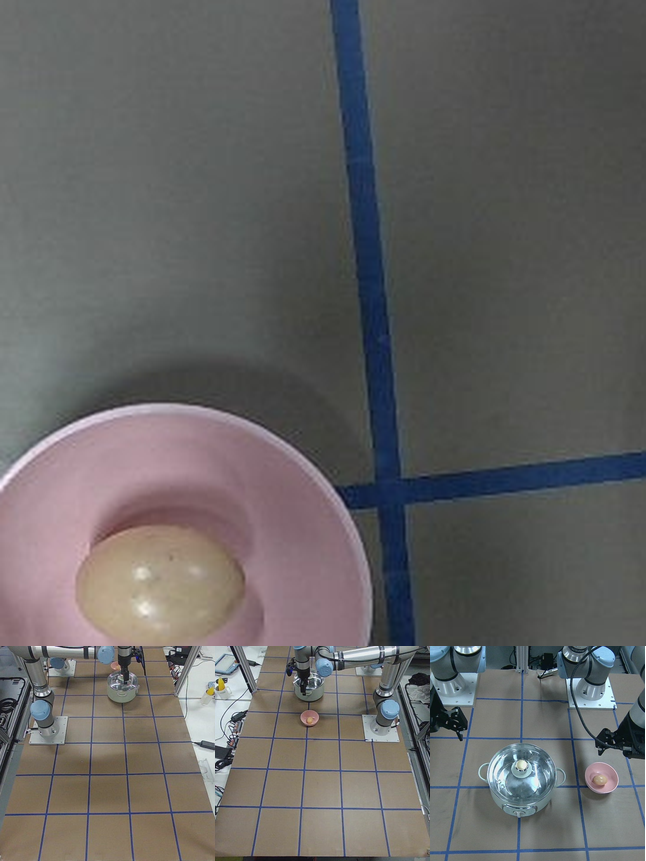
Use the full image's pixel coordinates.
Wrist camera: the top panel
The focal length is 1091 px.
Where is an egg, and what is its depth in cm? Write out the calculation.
Position in the image: (164, 590)
Edges: (76, 587), (244, 587)
Size in pixels = 244 − 76 = 168 px
Real size ≈ 5.6 cm
Depth = focal length × real size ÷ size in pixels = 1091 × 5.6 ÷ 168 = 36.4 cm
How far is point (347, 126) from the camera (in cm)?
38.8
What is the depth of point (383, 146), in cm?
38.9
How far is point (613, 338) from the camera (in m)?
0.402
